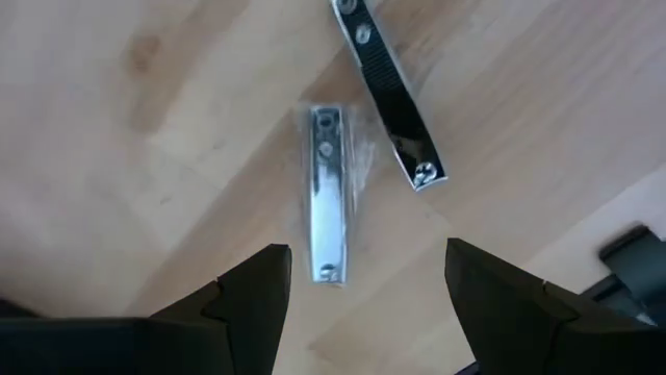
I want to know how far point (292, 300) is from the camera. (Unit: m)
0.183 meters.
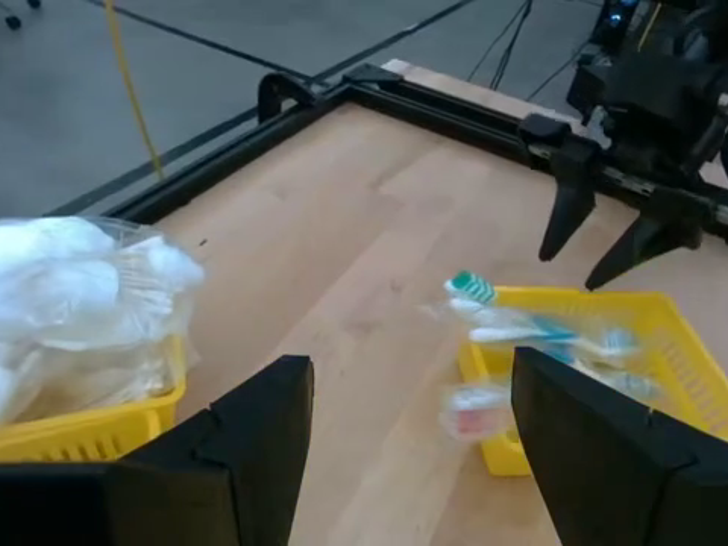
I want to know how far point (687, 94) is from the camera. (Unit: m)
0.269 meters.
